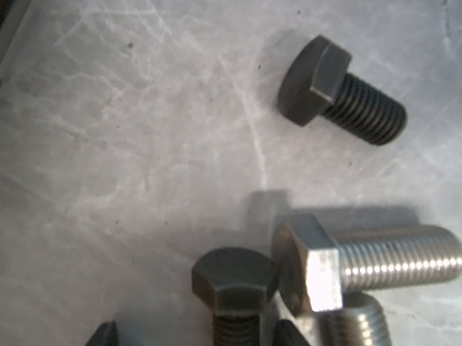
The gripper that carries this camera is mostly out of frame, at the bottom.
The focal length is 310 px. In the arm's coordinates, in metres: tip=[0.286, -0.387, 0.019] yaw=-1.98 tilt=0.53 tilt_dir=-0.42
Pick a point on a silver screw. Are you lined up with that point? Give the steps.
Silver screw: pixel (352, 261)
Spot straight below the gripper: (194, 335)
Gap right in the picture ≈ 0.042 m
Gap up in the picture ≈ 0.026 m
Picture right, in the arm's axes = (cos(yaw), sin(yaw)) = (cos(-1.98), sin(-1.98)) = (-0.398, -0.917)
Picture up, in the arm's axes = (-sin(yaw), cos(yaw)) = (0.917, -0.398)
Move = gap right × picture right + gap up × picture up = 0.042 × (-0.398, -0.917) + 0.026 × (0.917, -0.398) = (0.007, -0.049) m
New position = tip + move = (0.286, -0.387) + (0.007, -0.049) = (0.293, -0.436) m
Length of the move = √(0.007² + (-0.049)²) = 0.049 m
Lined up (within 0.02 m)? 0.049 ≥ 0.02, so no
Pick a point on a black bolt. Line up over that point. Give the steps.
Black bolt: pixel (233, 274)
Spot straight below the gripper: (194, 335)
Gap right in the picture ≈ 0.011 m
Gap up in the picture ≈ 0.023 m
Picture right, in the arm's axes = (cos(yaw), sin(yaw)) = (cos(-1.98), sin(-1.98)) = (-0.398, -0.917)
Picture up, in the arm's axes = (-sin(yaw), cos(yaw)) = (0.917, -0.398)
Move = gap right × picture right + gap up × picture up = 0.011 × (-0.398, -0.917) + 0.023 × (0.917, -0.398) = (0.017, -0.019) m
New position = tip + move = (0.286, -0.387) + (0.017, -0.019) = (0.303, -0.406) m
Length of the move = √(0.017² + (-0.019)²) = 0.025 m
Lined up before the move (within 0.02 m)? 0.025 ≥ 0.02, so no
